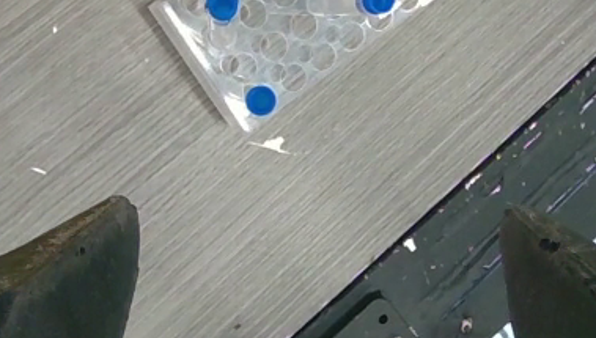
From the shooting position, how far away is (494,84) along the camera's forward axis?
0.42 meters

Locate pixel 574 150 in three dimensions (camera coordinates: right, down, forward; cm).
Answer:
(18.9, -1.3, 45.5)

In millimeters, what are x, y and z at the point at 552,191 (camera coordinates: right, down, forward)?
(173, 15, 455)

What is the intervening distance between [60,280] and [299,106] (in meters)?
0.28

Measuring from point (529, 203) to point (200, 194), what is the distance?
222 mm

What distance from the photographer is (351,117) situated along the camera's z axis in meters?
0.39

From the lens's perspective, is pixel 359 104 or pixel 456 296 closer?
pixel 359 104

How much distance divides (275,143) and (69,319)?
0.27 m

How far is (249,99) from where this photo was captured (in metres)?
0.28

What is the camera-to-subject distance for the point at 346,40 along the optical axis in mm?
345

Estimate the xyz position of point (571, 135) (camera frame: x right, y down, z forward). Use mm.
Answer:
(186, -23, 452)

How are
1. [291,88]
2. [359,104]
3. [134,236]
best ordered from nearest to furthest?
[134,236], [291,88], [359,104]

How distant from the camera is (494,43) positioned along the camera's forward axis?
416mm

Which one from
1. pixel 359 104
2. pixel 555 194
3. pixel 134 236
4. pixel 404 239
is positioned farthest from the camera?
pixel 555 194

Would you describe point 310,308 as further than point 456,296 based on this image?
No

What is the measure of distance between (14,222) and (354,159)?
0.606 feet

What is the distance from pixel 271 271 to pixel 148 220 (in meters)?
0.08

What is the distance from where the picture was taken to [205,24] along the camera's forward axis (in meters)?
0.32

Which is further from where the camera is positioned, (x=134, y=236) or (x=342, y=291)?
(x=342, y=291)

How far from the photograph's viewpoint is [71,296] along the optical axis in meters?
0.11

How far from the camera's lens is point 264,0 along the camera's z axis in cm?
33.4

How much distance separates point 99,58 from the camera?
0.34 m

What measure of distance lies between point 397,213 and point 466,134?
0.218 feet
